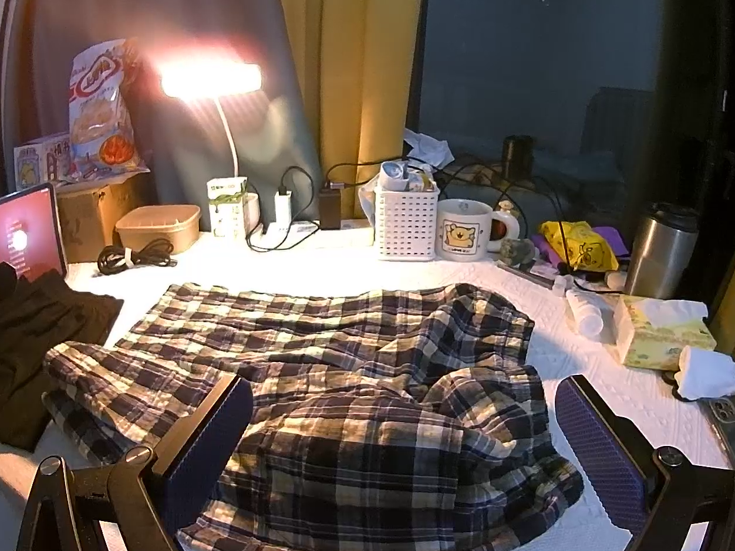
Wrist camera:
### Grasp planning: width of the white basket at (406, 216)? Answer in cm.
Around 9.4 centimetres, I'd say.

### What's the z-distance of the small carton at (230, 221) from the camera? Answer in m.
I'd estimate 0.566 metres.

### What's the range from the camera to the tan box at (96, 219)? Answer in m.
The tan box at (96, 219) sits about 0.447 metres away.

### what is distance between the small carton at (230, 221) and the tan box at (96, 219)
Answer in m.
Just about 0.259 metres.

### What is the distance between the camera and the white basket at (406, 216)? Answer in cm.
That's 54.4 centimetres.

